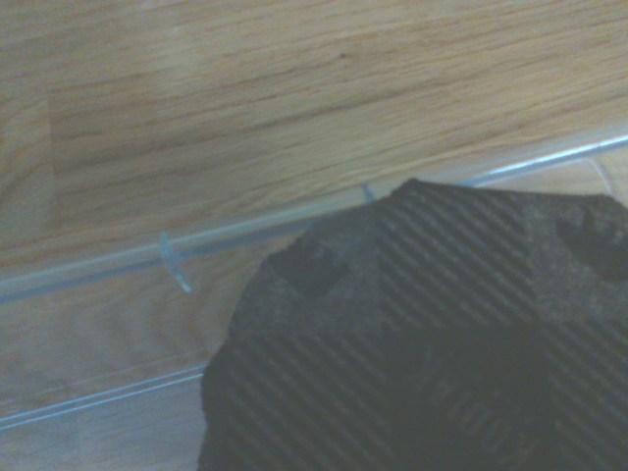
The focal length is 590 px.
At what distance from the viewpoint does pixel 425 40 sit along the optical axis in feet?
0.70

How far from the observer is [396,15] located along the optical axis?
0.21 meters

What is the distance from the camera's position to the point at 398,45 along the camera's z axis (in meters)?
0.21

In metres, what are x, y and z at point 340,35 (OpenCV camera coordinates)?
(0.009, -0.069, 0.213)

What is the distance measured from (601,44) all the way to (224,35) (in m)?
0.13

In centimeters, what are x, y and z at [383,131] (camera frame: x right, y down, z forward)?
(2.3, -3.3, 20.2)

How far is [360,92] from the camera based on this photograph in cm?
20.6

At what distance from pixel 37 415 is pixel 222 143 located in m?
0.10

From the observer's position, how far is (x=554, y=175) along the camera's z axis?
0.649ft

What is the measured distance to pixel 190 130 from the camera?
202 millimetres

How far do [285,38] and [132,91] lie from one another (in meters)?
0.06

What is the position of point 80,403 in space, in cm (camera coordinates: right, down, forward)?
(-6.9, 5.1, 17.6)

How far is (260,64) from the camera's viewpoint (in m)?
0.21

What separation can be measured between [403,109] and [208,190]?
72 mm

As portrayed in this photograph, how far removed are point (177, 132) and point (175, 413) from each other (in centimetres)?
9.1

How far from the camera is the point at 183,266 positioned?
7.41 inches

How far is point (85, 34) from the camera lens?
0.21 meters

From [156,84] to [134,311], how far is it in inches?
3.10
